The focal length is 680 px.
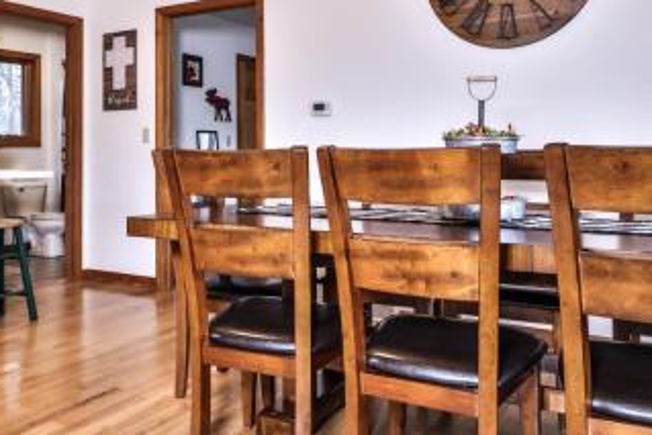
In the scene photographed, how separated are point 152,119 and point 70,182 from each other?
89cm

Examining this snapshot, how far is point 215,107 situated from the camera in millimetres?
6106

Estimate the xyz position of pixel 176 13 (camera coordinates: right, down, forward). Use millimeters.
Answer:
(-1064, -1455, 4648)

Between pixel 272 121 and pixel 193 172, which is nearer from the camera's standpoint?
pixel 193 172

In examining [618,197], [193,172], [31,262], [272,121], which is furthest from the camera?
[31,262]

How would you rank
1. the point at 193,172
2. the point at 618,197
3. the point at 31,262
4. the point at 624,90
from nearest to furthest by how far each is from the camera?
1. the point at 618,197
2. the point at 193,172
3. the point at 624,90
4. the point at 31,262

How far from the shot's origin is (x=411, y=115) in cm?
391

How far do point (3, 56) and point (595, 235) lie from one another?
5.73 metres

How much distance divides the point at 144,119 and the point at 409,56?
6.61 ft

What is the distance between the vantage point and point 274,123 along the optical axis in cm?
433

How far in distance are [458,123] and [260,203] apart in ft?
4.94

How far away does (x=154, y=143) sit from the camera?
15.7 feet

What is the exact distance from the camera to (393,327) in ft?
6.41

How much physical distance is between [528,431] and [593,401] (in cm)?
55

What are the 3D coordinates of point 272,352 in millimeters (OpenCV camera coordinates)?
(-154, 367, 1907)

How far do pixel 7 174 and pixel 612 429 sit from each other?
3121mm

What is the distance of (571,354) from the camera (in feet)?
5.02

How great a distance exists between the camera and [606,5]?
11.4ft

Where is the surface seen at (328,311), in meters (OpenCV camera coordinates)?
(0.00, 0.28, 2.12)

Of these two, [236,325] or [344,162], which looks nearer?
[344,162]

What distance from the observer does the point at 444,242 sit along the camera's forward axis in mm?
1613

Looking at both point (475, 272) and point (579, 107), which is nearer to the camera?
point (475, 272)

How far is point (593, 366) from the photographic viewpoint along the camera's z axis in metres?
1.67
